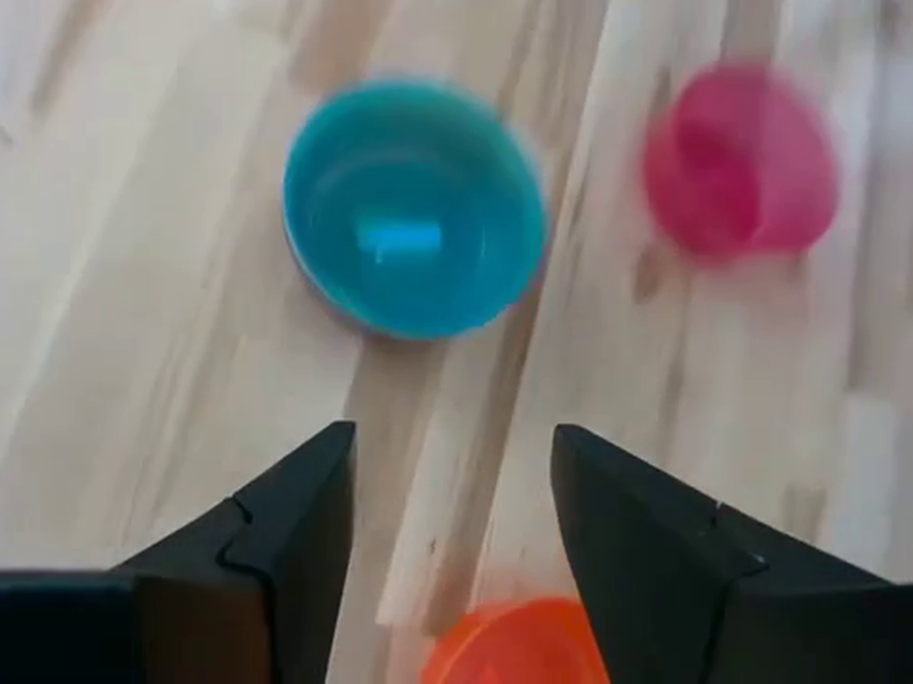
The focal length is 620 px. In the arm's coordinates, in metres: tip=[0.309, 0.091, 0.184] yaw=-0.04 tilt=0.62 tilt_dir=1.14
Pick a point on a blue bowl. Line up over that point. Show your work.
Blue bowl: at (411, 189)
Where the gripper would land: (322, 475)
Error right in the picture ~ 0.039 m
Error up in the picture ~ 0.146 m
Picture right, in the arm's axes = (cos(yaw), sin(yaw)) = (cos(-0.04), sin(-0.04)) = (0.999, -0.040)
Picture up, in the arm's axes = (-sin(yaw), cos(yaw)) = (0.040, 0.999)
Move = error right * picture right + error up * picture up = 0.039 * (0.999, -0.040) + 0.146 * (0.040, 0.999) = (0.045, 0.144) m
New position = tip + move = (0.309, 0.091) + (0.045, 0.144) = (0.354, 0.235) m
Distance to move = sqrt(0.045**2 + 0.144**2) = 0.151 m
Lined up already (within 0.02 m)? 0.151 >= 0.02, so no
